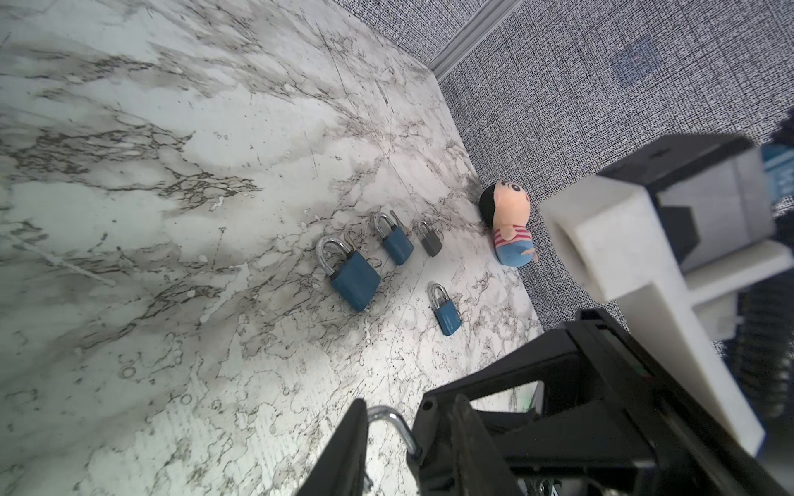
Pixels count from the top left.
Query: When the grey lock @ column 431, row 242 is moved over to the mid blue lock @ column 354, row 280, does it end up farther from the camera or closer to it?
Result: closer
Query: Quick one: left or right to back the gripper off from the small blue lock @ column 445, row 311?
Result: left
Query: Moving the gripper left: does that take it toward the mid blue lock @ column 354, row 280? (Y/N)
Result: Y
